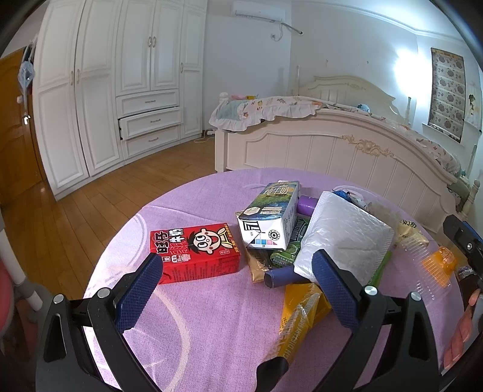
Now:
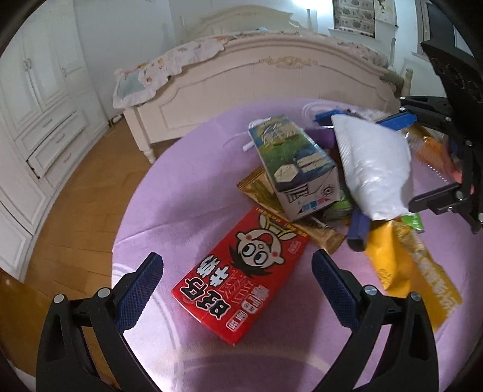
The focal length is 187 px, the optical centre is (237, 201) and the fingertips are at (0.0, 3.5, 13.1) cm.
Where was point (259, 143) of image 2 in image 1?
[261, 192]
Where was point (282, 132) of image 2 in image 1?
[280, 190]
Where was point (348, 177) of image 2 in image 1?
[304, 237]
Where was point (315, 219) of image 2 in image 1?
[264, 256]
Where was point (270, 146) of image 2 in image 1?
[264, 196]
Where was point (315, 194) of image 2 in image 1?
[265, 234]
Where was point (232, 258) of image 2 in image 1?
[189, 236]
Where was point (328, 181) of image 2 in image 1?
[273, 226]
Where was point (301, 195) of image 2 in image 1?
[254, 229]
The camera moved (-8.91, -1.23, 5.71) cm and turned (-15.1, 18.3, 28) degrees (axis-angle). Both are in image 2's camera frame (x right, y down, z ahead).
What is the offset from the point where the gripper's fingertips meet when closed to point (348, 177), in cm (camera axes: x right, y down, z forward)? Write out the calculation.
Match in image 1: (304, 237)
Lens distortion: too large to triangulate
Depth ≈ 12.4 cm
Right of the camera ≈ 8.6 cm
Down from the camera ≈ -1.9 cm
From the fingertips = (right, down, depth) − fingertips = (8.6, -1.9, 12.4) − (0.0, 3.5, 13.1) = (8.6, -5.4, -0.7) cm
Is that point where the fingertips would close? no
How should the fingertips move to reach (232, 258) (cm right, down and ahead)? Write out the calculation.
Match in image 1: (189, 236)
Lens distortion: small
With the camera's turn undone = (189, 236) rotated by (15.1, -18.3, -28) degrees = (136, 225)
Parallax in x = 136 − 232 = -96 px
Pixels from centre = 136 − 237 = -101 px
Depth = (focal length × move right − pixels from centre × move ahead) ÷ parallax = (187 × (-8.91) − (-101) × 5.71) ÷ (-96) = (-1666.17 − (-576.71)) ÷ (-96) = -1089.46 ÷ (-96) = 11.3 cm
Right of the camera = (x − centre x) × depth ÷ focal length = (232 − 237) × 11.3 ÷ 187 = -0.3 cm
Down from the camera = (y − centre y) × depth ÷ focal length = (258 − 201) × 11.3 ÷ 187 = 3.4 cm
From the fingertips = (right, down, depth) − fingertips = (-0.3, 3.4, 11.3) − (0.0, 3.5, 13.1) = (-0.3, -0.1, -1.8) cm
Is that point where the fingertips would close? yes
